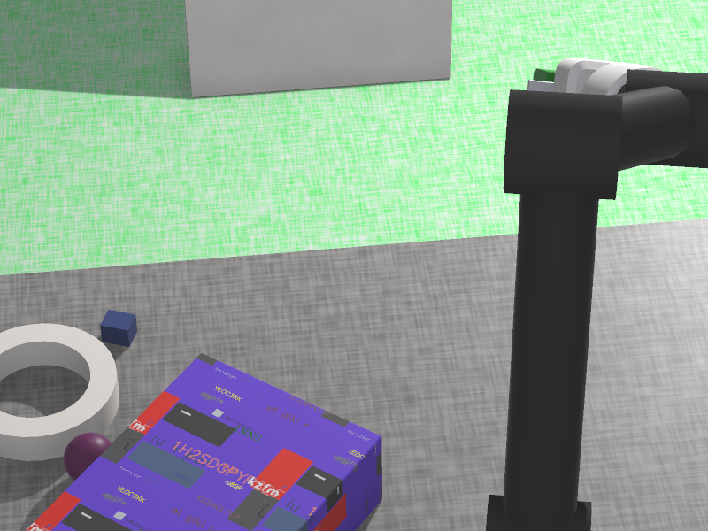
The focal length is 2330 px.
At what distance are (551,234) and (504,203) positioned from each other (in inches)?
65.51

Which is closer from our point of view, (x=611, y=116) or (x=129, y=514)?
(x=611, y=116)

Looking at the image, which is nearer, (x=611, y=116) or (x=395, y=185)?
(x=611, y=116)

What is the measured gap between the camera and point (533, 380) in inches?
49.56

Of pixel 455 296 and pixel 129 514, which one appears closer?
pixel 129 514

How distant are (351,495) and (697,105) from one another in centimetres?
38.2

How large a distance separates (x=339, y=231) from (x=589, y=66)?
1.38 meters

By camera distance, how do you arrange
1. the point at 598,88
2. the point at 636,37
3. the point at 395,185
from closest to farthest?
the point at 598,88
the point at 395,185
the point at 636,37

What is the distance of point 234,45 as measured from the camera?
2.99m

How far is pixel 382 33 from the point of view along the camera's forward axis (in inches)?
118.13

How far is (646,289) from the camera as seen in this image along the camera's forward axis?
5.699ft

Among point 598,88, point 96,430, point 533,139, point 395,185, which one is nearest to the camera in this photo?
point 533,139

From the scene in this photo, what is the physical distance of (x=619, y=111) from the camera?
119.5 cm

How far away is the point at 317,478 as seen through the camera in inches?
59.64

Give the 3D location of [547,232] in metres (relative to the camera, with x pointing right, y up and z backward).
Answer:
(0.101, 0.017, -1.218)

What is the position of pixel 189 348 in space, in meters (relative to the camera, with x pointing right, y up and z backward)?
(-0.120, -0.060, -1.697)

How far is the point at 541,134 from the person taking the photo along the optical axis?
3.908 ft

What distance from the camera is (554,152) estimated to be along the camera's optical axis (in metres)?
1.19

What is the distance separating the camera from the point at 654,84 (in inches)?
52.03

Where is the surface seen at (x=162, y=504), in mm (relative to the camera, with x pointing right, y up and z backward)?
(-123, -154, -1500)

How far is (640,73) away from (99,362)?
50.5 cm

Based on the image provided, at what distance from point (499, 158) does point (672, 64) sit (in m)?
0.31

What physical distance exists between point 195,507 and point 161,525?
25 mm
